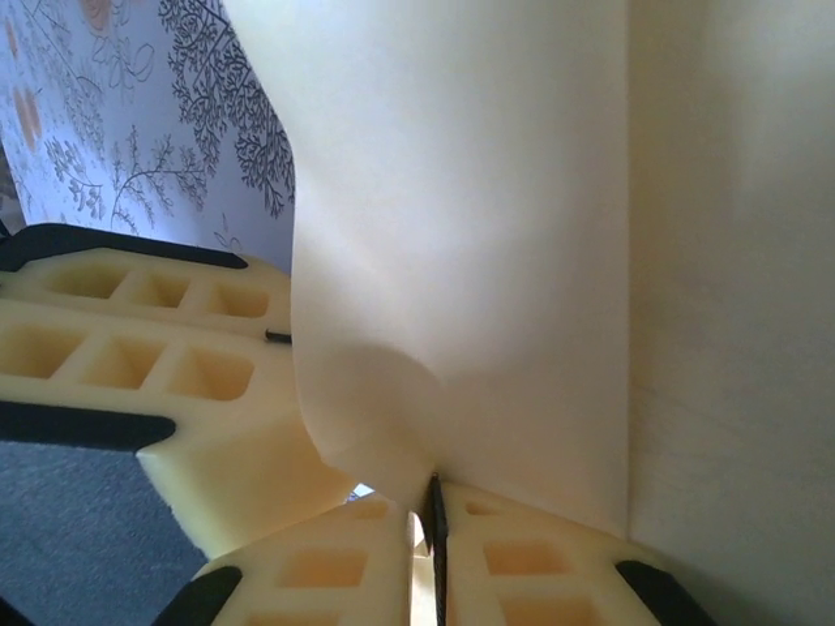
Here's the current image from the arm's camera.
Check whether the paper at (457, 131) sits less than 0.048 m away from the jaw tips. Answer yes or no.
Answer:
no
